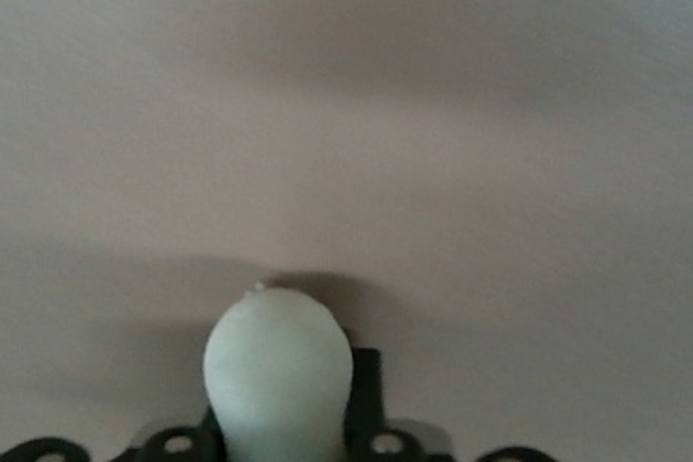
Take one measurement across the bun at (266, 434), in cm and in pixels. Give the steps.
Actual size ≈ 2.1 cm
Edges: (223, 434), (343, 434)
Size in pixels = 343 - 223 = 120 px
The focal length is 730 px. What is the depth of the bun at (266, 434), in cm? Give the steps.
Depth = focal length · actual size / size in pixels = 730 · 2.1 / 120 = 12.8 cm
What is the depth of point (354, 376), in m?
0.147
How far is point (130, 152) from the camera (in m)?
0.151
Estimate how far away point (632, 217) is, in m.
0.156
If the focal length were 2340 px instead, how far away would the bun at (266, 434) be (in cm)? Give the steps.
Depth = focal length · actual size / size in pixels = 2340 · 2.1 / 120 = 41.0 cm
